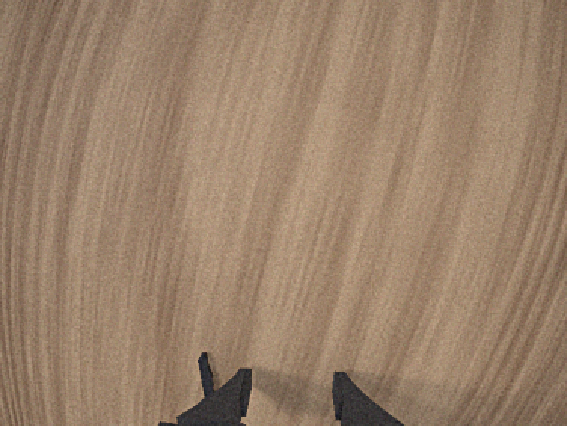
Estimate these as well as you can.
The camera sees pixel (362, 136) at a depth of 14.5 cm.
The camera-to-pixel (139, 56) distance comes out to 14.7 cm.
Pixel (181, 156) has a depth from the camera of 15.1 cm.
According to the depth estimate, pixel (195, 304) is 15.7 cm from the camera.
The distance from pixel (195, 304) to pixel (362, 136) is 10.3 cm.
